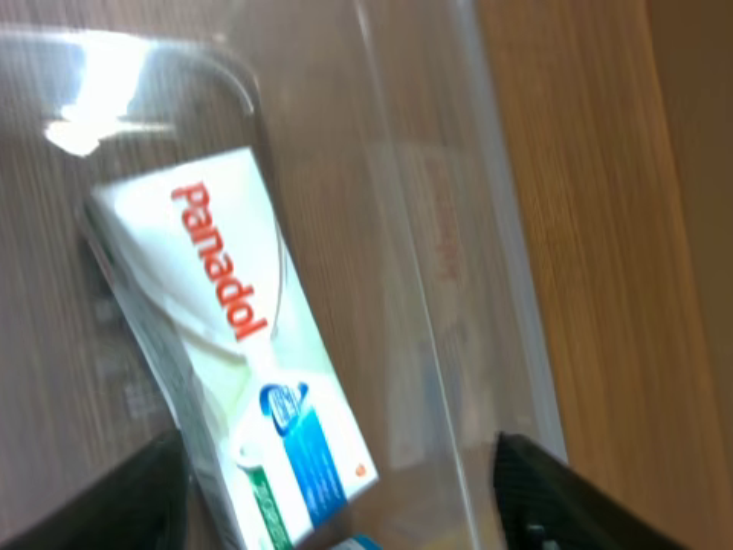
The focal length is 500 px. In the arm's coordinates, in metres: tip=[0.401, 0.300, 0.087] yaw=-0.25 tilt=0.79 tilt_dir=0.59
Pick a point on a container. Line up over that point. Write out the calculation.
Container: pixel (38, 109)
Spot straight below the gripper: (232, 410)
Error right in the picture ≈ -0.057 m
Error up in the picture ≈ 0.093 m
Picture right, in the arm's axes = (cos(yaw), sin(yaw)) = (cos(-0.25), sin(-0.25)) = (0.969, -0.247)
Picture up, in the arm's axes = (-sin(yaw), cos(yaw)) = (0.247, 0.969)
Move = error right * picture right + error up * picture up = -0.057 * (0.969, -0.247) + 0.093 * (0.247, 0.969) = (-0.032, 0.104) m
Target = tip + move = (0.401, 0.300) + (-0.032, 0.104) = (0.369, 0.404) m
Length of the move = sqrt((-0.032)^2 + 0.104^2) = 0.109 m
Lined up to begin with (within 0.02 m)? 0.109 >= 0.02, so no
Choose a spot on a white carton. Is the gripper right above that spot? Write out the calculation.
White carton: pixel (184, 231)
Spot straight below the gripper: (232, 410)
Error right in the picture ≈ -0.017 m
Error up in the picture ≈ 0.052 m
Picture right, in the arm's axes = (cos(yaw), sin(yaw)) = (cos(-0.25), sin(-0.25)) = (0.969, -0.247)
Picture up, in the arm's axes = (-sin(yaw), cos(yaw)) = (0.247, 0.969)
Move = error right * picture right + error up * picture up = -0.017 * (0.969, -0.247) + 0.052 * (0.247, 0.969) = (-0.004, 0.055) m
Target = tip + move = (0.401, 0.300) + (-0.004, 0.055) = (0.397, 0.355) m
Length of the move = sqrt((-0.004)^2 + 0.055^2) = 0.055 m
Lined up (within 0.02 m)? 0.055 >= 0.02, so no
